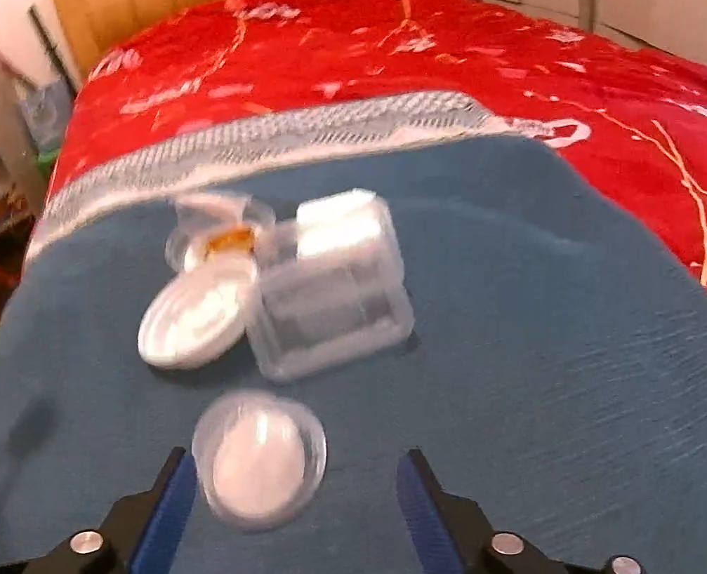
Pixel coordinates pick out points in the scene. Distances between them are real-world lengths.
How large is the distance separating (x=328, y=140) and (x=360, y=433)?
0.39m

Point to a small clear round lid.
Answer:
(262, 464)

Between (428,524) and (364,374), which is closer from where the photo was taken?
(428,524)

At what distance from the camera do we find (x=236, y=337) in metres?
0.24

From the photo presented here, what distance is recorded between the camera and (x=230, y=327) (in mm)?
236

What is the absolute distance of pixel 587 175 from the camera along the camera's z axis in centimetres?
41.3

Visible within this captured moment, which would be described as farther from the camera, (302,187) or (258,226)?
(302,187)

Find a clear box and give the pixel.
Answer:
(335, 309)

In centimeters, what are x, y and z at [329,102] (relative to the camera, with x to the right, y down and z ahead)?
(-2.8, -27.3, 59.9)

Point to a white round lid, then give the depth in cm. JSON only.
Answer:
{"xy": [192, 323], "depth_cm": 26.8}

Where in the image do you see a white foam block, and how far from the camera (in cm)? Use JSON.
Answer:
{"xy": [335, 218], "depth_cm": 31.3}

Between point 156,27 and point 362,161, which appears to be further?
point 156,27

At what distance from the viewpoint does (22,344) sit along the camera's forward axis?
298 millimetres

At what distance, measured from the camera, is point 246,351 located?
252 millimetres

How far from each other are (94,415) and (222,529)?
0.12 meters

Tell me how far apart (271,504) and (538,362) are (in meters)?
0.16

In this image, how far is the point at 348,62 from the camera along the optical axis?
0.77 metres

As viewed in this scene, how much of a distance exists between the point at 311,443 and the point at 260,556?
0.06m

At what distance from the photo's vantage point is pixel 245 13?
1.29 m

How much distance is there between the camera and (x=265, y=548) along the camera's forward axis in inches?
6.55

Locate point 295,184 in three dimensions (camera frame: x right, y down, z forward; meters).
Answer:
(-0.055, -0.102, 0.421)
